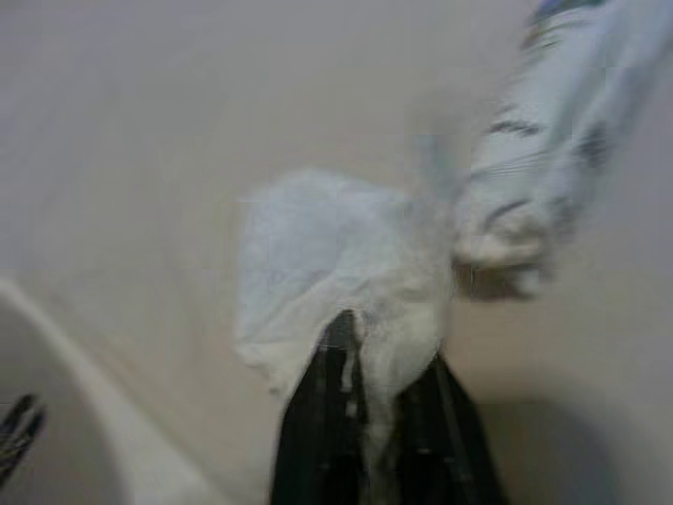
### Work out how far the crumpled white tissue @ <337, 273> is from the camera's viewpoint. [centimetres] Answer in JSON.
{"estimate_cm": 11.6}

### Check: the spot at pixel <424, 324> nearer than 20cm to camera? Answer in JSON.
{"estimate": true}

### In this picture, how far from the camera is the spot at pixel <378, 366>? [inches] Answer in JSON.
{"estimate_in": 3.3}

